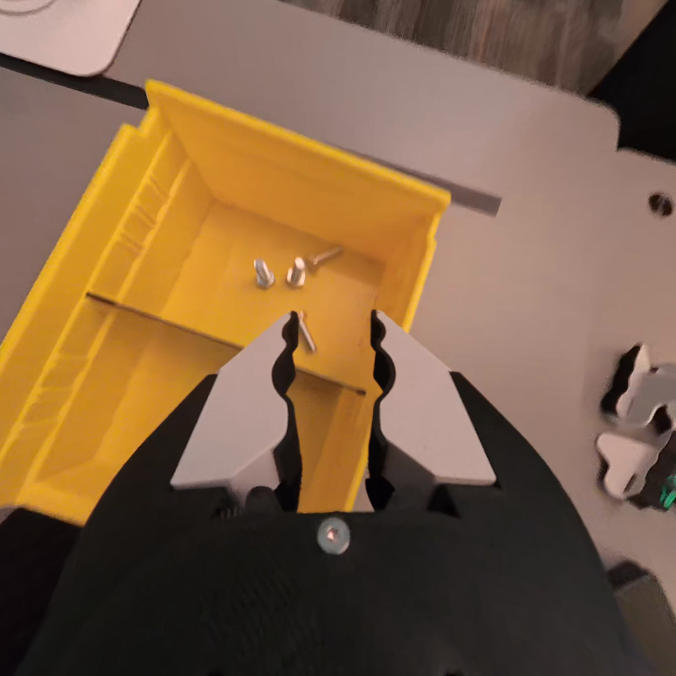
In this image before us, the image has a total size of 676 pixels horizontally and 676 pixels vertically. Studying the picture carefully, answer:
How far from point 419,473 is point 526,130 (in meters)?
0.420

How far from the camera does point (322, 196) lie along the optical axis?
22.6cm

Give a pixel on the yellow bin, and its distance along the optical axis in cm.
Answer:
[120, 205], 19.0 cm

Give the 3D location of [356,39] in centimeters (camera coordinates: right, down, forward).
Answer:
(2.1, -33.8, 32.1)

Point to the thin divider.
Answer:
[161,320]

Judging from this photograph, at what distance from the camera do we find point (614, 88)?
40.1 centimetres

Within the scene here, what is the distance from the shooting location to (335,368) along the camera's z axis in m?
0.268

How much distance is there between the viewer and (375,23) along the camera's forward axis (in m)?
1.182

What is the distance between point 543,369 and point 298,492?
265 millimetres

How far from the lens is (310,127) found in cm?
30.2

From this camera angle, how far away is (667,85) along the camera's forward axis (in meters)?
0.389

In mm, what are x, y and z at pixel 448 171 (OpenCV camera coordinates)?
(119, -180, 308)

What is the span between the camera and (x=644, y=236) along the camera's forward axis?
34.7cm

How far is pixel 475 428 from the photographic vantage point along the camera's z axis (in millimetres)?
75

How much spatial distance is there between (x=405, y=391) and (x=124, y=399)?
269 mm

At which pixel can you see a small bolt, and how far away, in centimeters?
(306, 335), 25.9 centimeters

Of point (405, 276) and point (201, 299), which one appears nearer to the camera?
point (405, 276)

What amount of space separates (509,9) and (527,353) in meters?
1.823

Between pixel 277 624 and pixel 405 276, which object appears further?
pixel 405 276

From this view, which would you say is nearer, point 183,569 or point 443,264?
point 183,569
